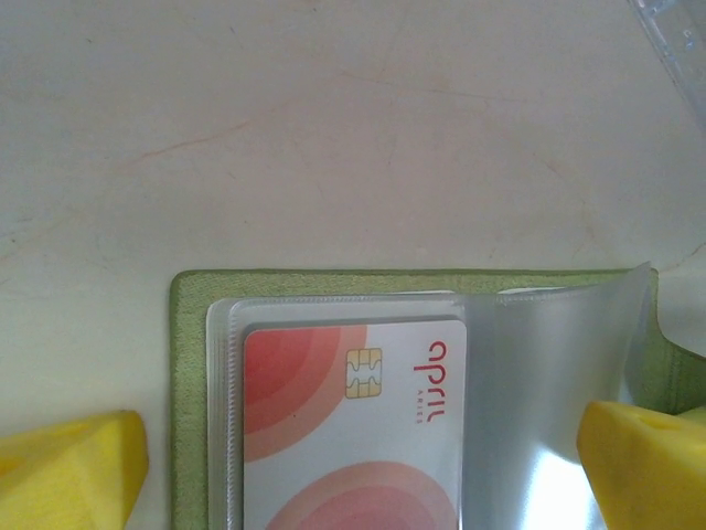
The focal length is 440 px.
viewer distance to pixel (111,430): 0.08m
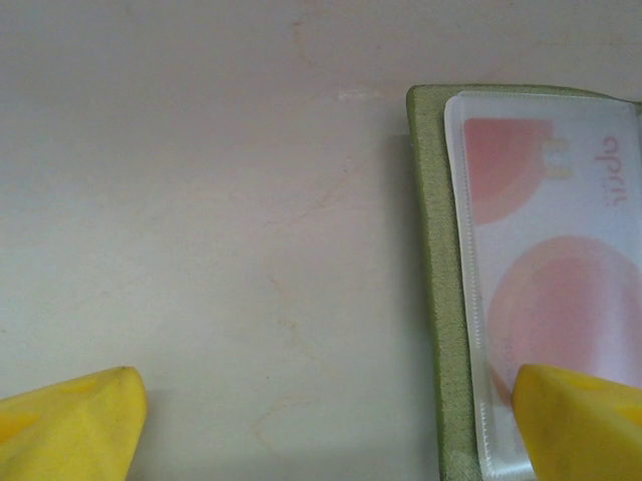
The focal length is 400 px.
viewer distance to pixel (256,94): 0.12m
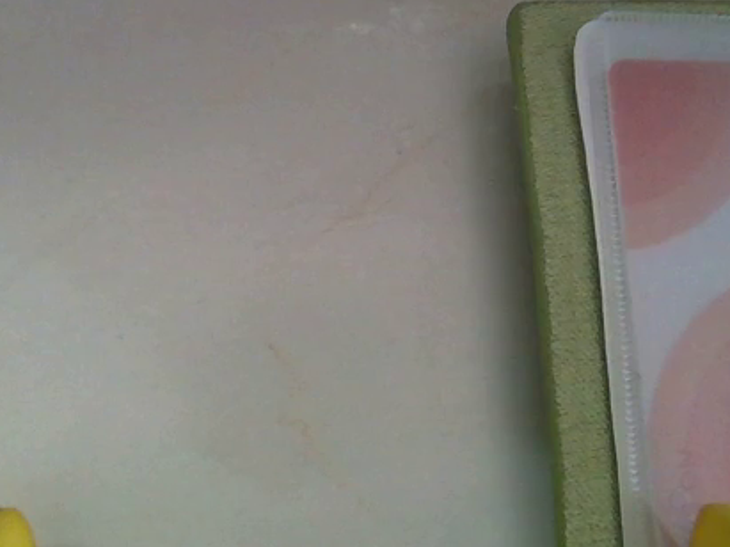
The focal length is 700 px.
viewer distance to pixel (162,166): 0.11m
